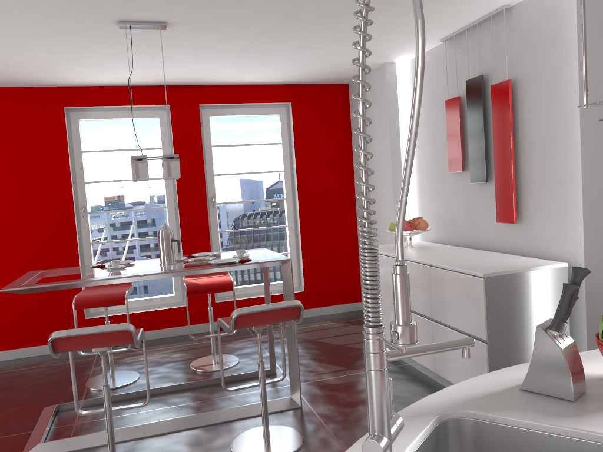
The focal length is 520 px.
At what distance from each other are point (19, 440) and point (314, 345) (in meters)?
2.45

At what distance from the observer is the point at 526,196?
3616mm

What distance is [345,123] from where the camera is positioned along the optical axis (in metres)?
5.93

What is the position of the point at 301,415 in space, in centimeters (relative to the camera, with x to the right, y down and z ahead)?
(0, 122, 334)

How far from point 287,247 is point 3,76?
126 inches

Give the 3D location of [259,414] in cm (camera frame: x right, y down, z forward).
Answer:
(-27, 122, 338)

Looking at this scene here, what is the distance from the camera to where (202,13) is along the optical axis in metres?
3.31

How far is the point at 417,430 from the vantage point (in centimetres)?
119

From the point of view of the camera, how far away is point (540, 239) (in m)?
3.52

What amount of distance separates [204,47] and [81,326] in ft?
9.93

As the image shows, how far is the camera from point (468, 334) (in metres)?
3.27

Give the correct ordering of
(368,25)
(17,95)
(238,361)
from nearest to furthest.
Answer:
(368,25), (238,361), (17,95)

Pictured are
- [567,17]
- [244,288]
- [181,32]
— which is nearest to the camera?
[567,17]

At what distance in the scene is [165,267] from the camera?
11.1 ft

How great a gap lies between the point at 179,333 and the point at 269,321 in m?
2.97

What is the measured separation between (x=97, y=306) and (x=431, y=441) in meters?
3.36

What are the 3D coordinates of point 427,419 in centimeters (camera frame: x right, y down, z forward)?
(30, 46, 124)

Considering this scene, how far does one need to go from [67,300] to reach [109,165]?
1.42 meters

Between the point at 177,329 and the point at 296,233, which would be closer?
the point at 177,329

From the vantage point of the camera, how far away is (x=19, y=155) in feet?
16.4

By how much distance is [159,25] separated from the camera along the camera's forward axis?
11.2 ft

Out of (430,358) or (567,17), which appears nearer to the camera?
(567,17)

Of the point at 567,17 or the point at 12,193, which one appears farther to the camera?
the point at 12,193
